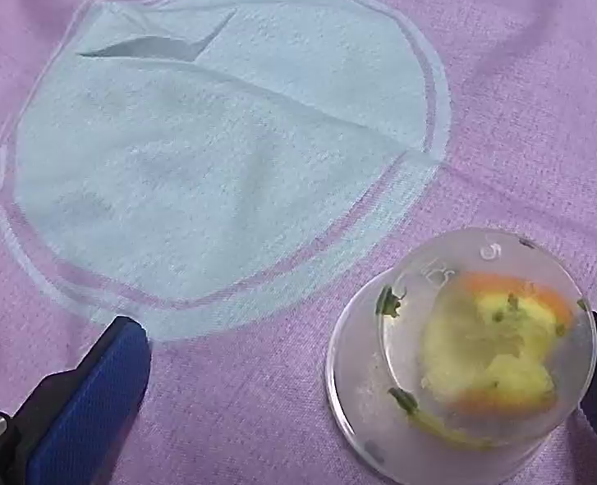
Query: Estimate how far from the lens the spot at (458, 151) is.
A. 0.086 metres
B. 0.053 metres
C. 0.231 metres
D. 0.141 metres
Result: D
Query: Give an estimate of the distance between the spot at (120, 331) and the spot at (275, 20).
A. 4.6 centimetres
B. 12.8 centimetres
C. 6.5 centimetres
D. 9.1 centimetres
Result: B
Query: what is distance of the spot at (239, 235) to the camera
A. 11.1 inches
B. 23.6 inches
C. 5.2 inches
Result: C
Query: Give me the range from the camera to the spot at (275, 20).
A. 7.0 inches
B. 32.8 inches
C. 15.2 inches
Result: A
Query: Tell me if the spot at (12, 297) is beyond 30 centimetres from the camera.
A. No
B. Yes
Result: A
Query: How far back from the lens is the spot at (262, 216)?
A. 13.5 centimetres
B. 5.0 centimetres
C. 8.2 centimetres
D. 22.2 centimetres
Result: A
